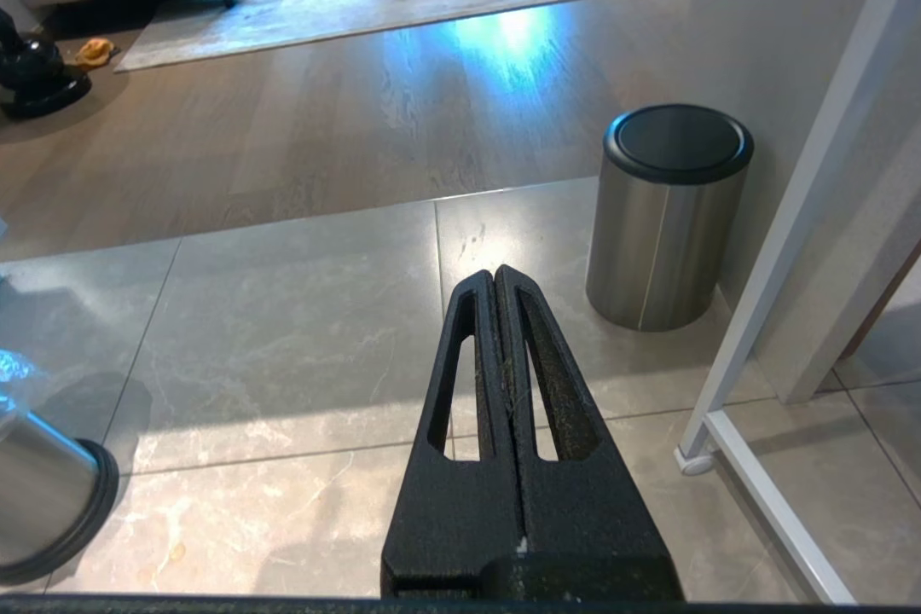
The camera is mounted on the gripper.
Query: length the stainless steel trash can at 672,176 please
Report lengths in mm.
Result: The longest side of the stainless steel trash can at 672,176 is approximately 361 mm.
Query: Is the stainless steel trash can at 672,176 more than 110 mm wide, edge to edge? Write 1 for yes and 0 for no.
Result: 1
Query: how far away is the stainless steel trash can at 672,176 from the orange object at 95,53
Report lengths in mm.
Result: Measured in 3D, the distance from the orange object at 95,53 to the stainless steel trash can at 672,176 is 2148 mm.
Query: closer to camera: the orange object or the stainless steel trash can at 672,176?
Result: Of the orange object and the stainless steel trash can at 672,176, the one in front from the camera's view is the stainless steel trash can.
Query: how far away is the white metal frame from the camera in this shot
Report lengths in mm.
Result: Along the camera's viewing axis, the white metal frame is 313 mm out.
